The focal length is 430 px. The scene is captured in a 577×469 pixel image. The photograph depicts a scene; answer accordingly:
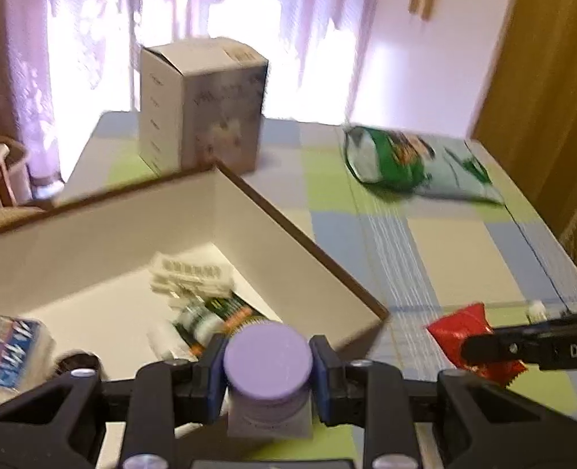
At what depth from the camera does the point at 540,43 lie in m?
0.734

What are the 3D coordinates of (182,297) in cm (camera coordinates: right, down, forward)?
(-10.9, 6.5, 42.6)

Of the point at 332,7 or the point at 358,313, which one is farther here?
the point at 332,7

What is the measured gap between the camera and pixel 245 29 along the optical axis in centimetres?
143.5

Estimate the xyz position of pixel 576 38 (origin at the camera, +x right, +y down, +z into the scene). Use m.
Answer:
(0.655, -0.441, 0.726)

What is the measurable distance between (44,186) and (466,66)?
1668 mm

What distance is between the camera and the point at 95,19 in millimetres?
1301

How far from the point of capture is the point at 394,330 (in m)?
0.451

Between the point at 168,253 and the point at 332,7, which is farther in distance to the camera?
the point at 332,7

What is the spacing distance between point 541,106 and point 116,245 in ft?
3.064

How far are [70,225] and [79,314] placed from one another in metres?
0.097

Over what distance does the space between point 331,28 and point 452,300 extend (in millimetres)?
1287

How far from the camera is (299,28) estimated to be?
145.9 cm

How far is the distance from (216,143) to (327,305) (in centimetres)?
28.7

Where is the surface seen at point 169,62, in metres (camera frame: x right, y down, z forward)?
(-0.142, -0.208, 0.471)

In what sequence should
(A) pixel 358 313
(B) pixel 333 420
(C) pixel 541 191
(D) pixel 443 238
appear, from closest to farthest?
(B) pixel 333 420, (A) pixel 358 313, (D) pixel 443 238, (C) pixel 541 191

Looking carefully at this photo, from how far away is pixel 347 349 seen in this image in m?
0.294

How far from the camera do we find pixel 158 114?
0.529 metres

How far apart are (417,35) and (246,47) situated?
30.70 inches

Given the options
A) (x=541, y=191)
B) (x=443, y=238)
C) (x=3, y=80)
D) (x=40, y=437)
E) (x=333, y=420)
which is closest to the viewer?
(x=40, y=437)

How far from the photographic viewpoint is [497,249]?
59.5 centimetres

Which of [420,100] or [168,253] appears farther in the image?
[420,100]

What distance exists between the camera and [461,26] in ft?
2.856
